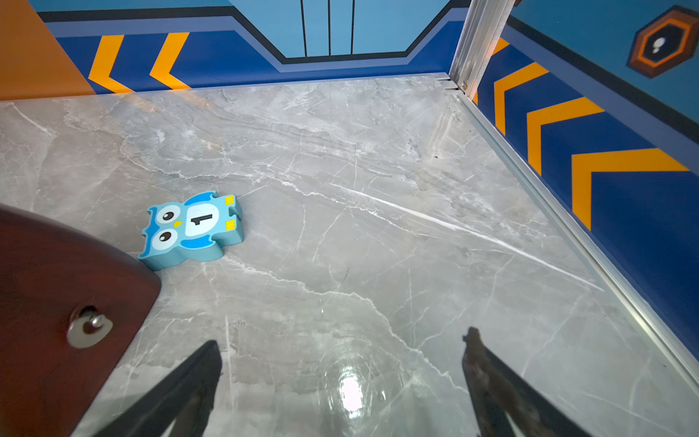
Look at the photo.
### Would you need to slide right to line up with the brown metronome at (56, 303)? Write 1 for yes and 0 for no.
0

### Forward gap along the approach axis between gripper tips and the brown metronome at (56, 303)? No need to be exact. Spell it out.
Two centimetres

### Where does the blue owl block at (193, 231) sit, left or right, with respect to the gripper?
Left

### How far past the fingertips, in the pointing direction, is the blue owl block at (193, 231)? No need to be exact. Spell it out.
Ten centimetres

